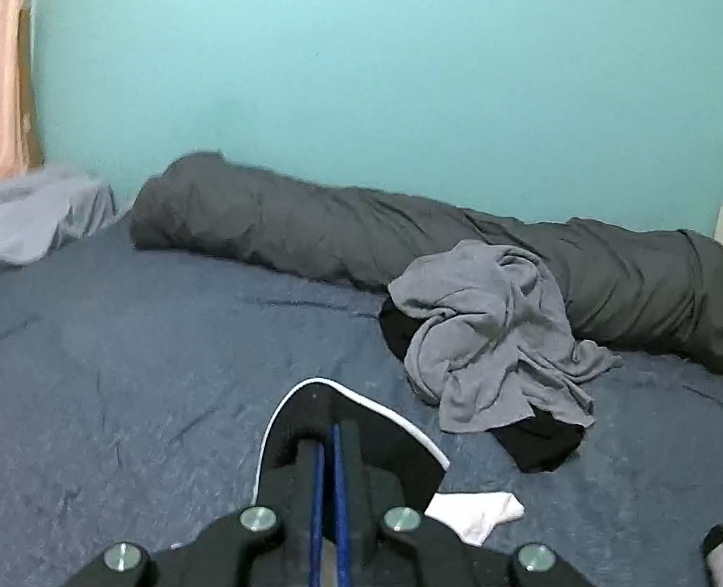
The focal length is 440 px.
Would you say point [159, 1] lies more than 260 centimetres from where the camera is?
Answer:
No
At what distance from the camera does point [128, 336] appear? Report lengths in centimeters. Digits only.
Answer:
77.5
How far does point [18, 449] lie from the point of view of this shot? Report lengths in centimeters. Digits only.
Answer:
46.2
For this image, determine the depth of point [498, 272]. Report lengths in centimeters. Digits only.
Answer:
81.6
